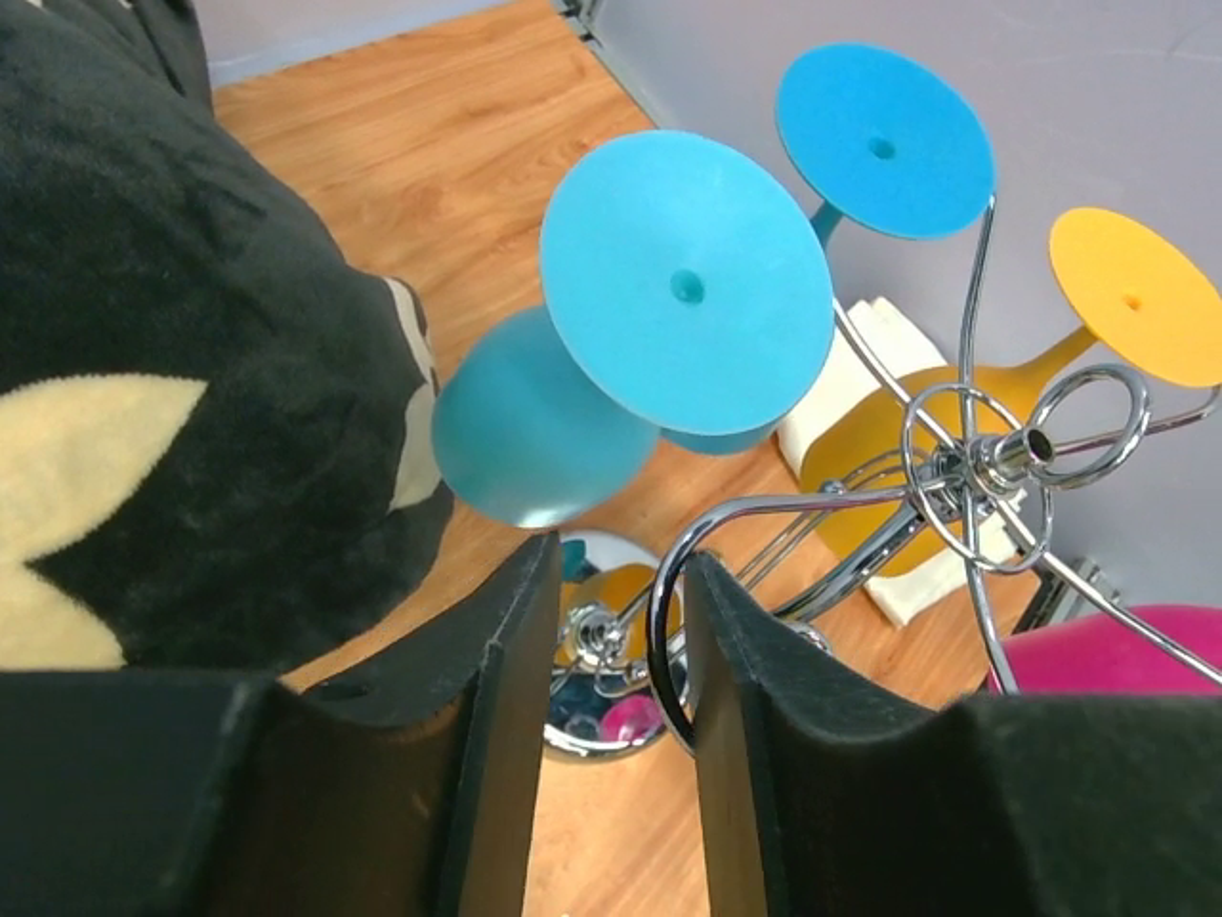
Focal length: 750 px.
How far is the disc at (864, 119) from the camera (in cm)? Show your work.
Real span ≈ 7.4 cm
Edge pixels: (802, 57), (969, 225)
Apparent span = √((969 - 802)² + (225 - 57)²) = 237 px
Depth = focal length · real span / apparent span = 750 · 7.4 / 237 = 23.4 cm
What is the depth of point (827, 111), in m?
0.23
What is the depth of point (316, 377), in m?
0.28
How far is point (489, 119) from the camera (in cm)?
61.0
